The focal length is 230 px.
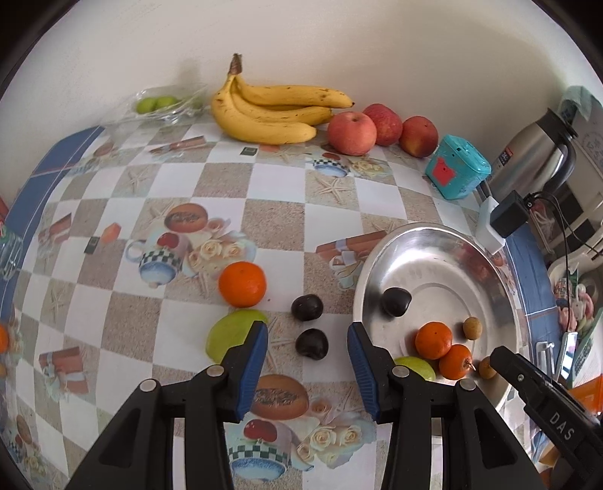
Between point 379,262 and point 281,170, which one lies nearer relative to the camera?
point 379,262

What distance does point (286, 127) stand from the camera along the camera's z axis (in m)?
0.30

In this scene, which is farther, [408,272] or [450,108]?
[450,108]

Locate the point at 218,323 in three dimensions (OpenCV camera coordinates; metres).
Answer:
(-0.061, 0.057, 0.156)

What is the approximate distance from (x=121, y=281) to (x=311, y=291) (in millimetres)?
198

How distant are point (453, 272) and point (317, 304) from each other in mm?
189

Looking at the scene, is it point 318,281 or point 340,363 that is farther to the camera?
point 318,281

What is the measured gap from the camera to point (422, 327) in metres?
0.19

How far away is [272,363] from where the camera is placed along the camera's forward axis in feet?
0.57

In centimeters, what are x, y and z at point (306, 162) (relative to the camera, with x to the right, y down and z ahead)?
(0.7, -11.2, 30.3)

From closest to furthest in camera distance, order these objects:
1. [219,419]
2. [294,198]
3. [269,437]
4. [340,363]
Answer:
1. [219,419]
2. [269,437]
3. [340,363]
4. [294,198]

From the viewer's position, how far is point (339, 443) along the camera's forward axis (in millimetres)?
140

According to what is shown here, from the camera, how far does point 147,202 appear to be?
0.784 ft

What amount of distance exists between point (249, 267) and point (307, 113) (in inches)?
10.46

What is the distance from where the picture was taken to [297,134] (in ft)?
0.99

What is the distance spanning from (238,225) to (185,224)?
0.197 ft

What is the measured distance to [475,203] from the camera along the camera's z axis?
0.34 metres

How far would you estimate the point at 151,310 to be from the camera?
17.9 centimetres

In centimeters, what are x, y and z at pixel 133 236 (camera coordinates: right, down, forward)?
(-18.9, -1.4, 21.4)

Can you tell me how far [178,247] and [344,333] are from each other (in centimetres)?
18.3

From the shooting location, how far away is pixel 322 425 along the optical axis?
5.81 inches

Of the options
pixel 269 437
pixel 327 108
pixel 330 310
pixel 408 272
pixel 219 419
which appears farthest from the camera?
pixel 327 108

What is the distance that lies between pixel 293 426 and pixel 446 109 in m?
0.58
